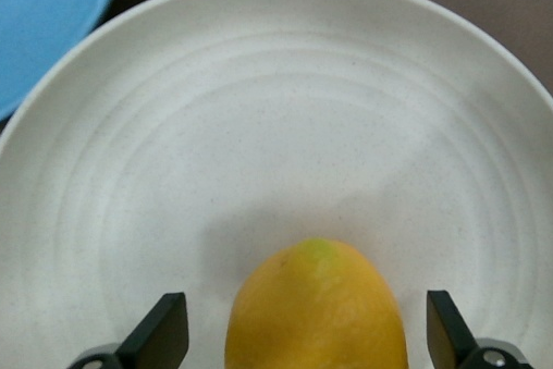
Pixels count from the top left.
Depth aside, aligning with the plate @ (310, 101) needs a move of 0.2 centimetres to the right and 7.7 centimetres up.
The lemon @ (316, 330) sits 4.3 centimetres from the gripper's fingertips.
The plate @ (310, 101) is at a depth of 15.5 centimetres.
